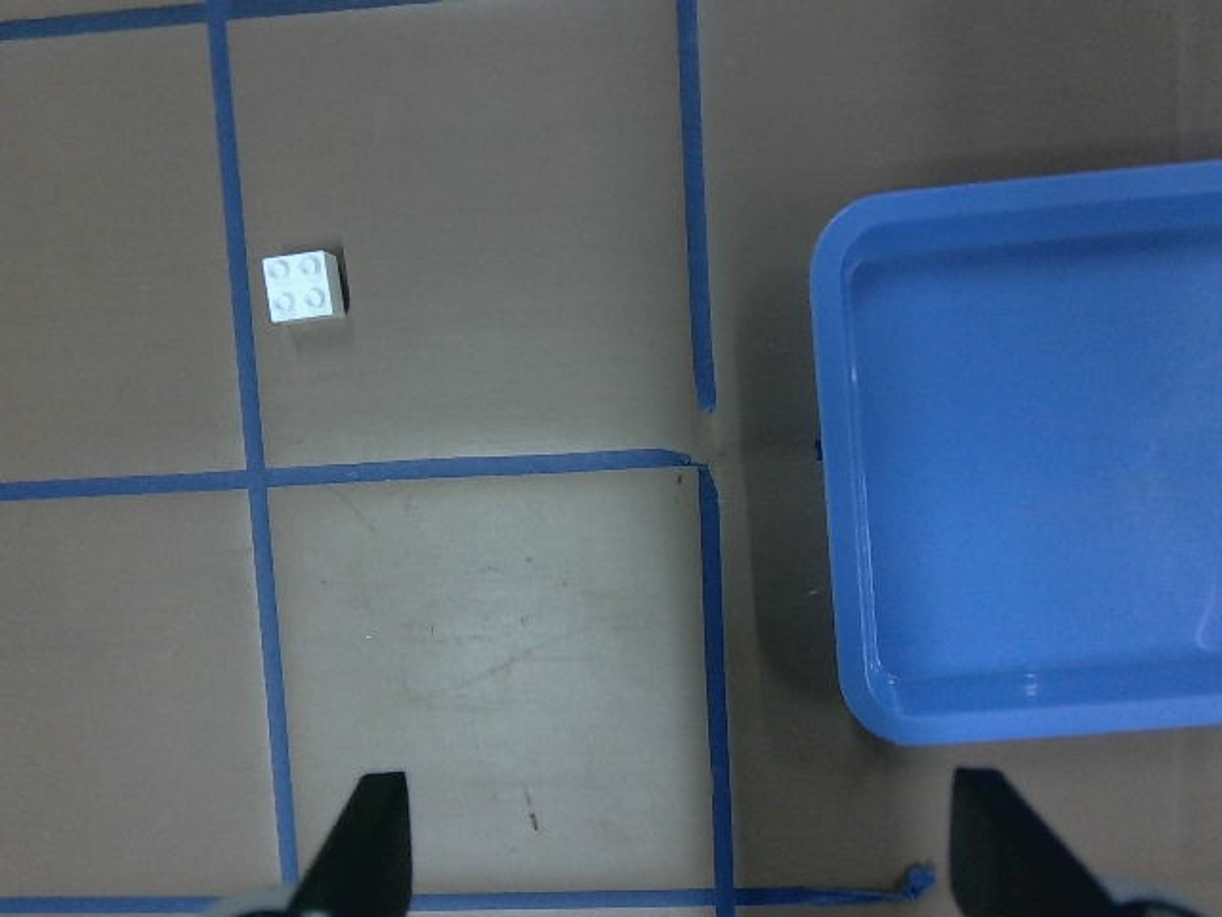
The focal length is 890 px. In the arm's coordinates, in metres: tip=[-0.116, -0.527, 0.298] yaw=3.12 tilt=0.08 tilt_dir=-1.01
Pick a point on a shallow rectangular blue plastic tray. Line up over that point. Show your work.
Shallow rectangular blue plastic tray: at (1020, 333)
Spot straight below the gripper: (670, 544)
Offset right in the picture: about 0.177 m
Offset up in the picture: about 0.105 m
Picture right, in the arm's axes = (cos(yaw), sin(yaw)) = (cos(3.12), sin(3.12)) = (-1.000, 0.022)
Picture up, in the arm's axes = (-sin(yaw), cos(yaw)) = (-0.022, -1.000)
Move = offset right * picture right + offset up * picture up = 0.177 * (-1.000, 0.022) + 0.105 * (-0.022, -1.000) = (-0.179, -0.101) m
Goal = tip + move = (-0.116, -0.527) + (-0.179, -0.101) = (-0.295, -0.628) m
Distance to move = sqrt((-0.179)^2 + (-0.101)^2) = 0.206 m
Lined up to begin with (within 0.02 m)? 0.206 >= 0.02, so no
